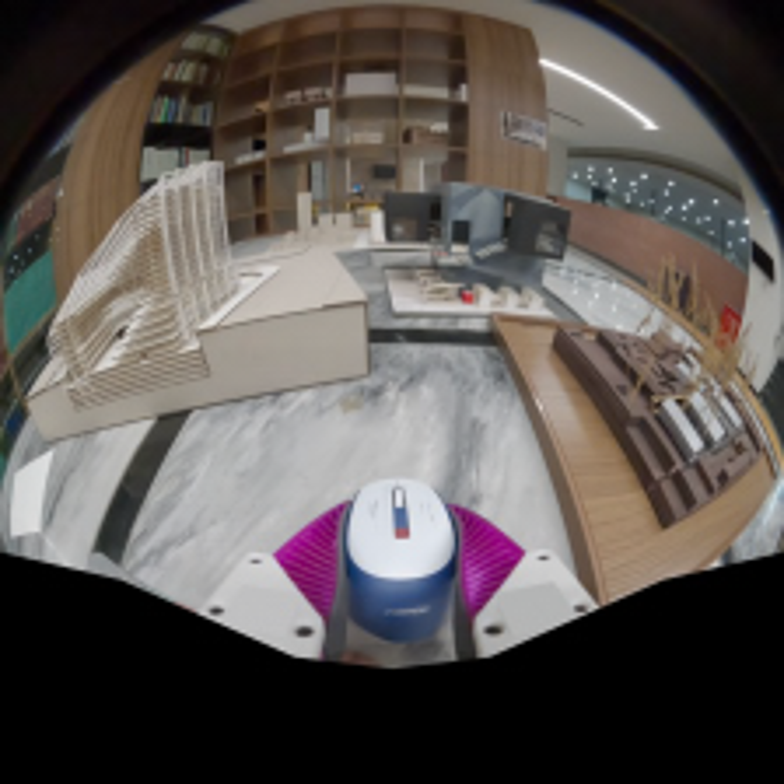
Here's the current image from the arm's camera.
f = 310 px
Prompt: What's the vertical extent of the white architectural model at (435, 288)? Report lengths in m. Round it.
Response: 0.04 m

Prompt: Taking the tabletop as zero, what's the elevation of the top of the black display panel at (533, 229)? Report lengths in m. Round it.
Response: 0.19 m

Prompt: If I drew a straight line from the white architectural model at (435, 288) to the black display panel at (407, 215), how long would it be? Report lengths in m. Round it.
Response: 0.15 m

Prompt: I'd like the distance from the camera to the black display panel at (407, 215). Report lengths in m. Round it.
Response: 0.49 m

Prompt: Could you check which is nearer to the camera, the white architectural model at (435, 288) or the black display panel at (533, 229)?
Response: the black display panel

